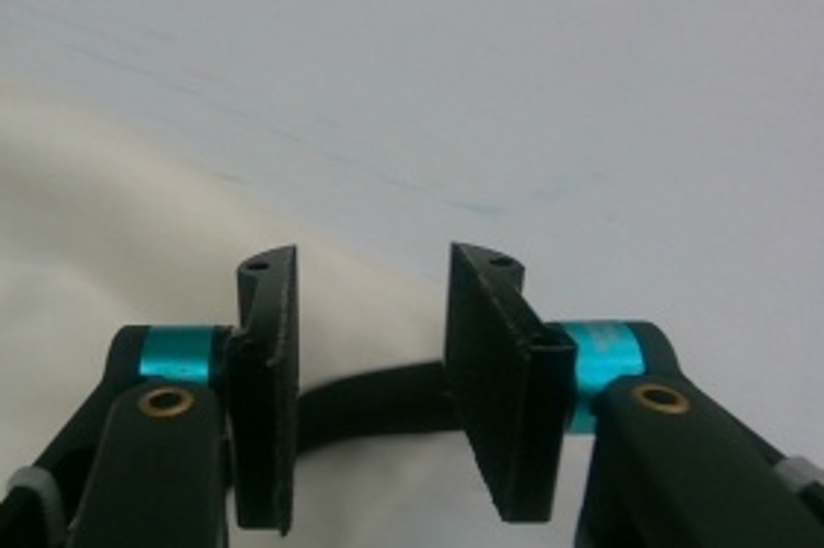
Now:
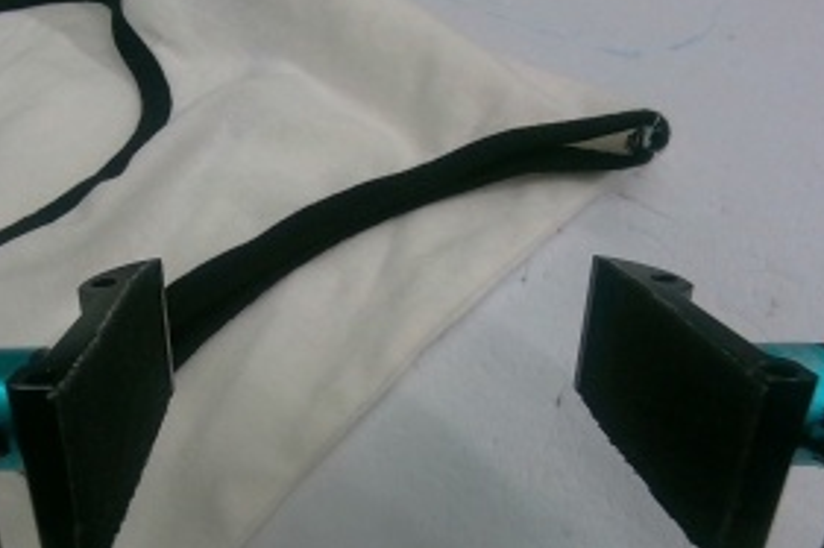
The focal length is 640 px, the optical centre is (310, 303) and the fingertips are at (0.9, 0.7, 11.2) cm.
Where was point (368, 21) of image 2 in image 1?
[158, 216]
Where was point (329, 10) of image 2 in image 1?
[112, 202]
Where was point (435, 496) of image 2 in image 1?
out of view
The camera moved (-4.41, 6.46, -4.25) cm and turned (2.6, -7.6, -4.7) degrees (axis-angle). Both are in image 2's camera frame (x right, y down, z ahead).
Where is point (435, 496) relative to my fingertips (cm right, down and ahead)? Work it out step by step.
Same point in image 1: out of view, so can't triangulate
Estimated depth ≈ 12.6 cm
Right of the camera = (x − centre x) × depth / focal length = (435 − 310) × 12.6 / 640 = 2.5 cm
Down from the camera = (y − centre y) × depth / focal length = (496 − 303) × 12.6 / 640 = 3.8 cm
From the fingertips = (right, down, depth) − fingertips = (2.5, 3.8, 12.6) − (0.9, 0.7, 11.2) = (1.6, 3.1, 1.4) cm
Between the fingers? no
